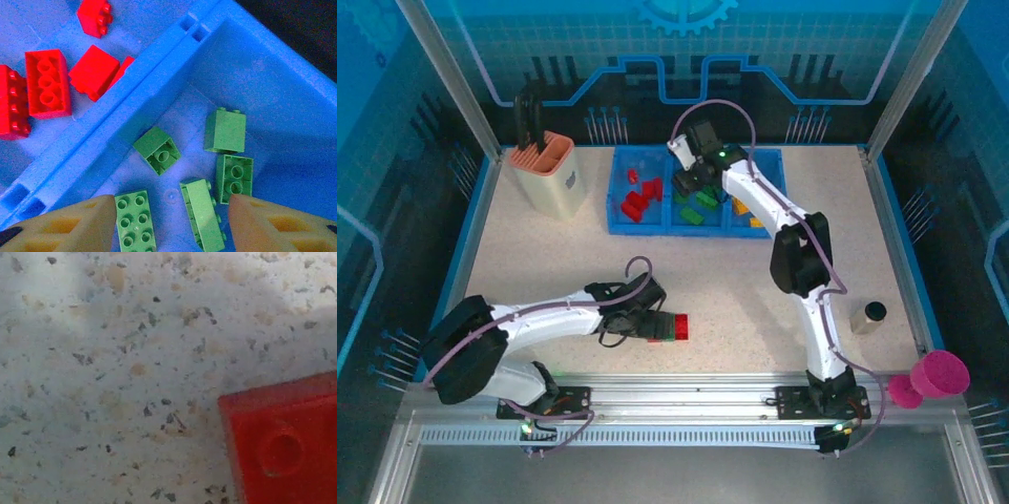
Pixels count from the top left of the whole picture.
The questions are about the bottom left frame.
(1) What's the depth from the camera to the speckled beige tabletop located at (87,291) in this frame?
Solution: roughly 10 centimeters
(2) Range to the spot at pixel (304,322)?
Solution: roughly 10 centimeters
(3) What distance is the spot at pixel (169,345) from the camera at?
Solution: roughly 10 centimeters
